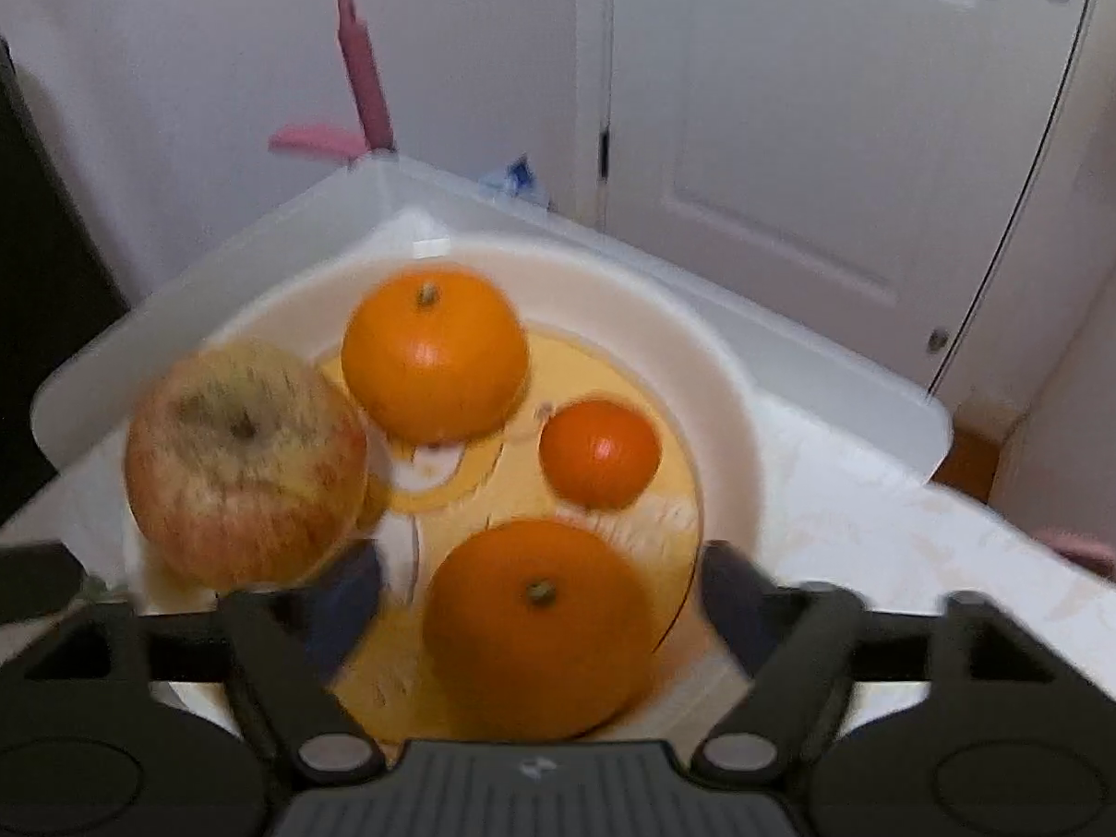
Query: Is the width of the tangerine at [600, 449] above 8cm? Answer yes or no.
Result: No
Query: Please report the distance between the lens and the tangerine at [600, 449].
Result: 20.1cm
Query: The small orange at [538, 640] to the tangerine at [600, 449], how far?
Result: 6.9cm
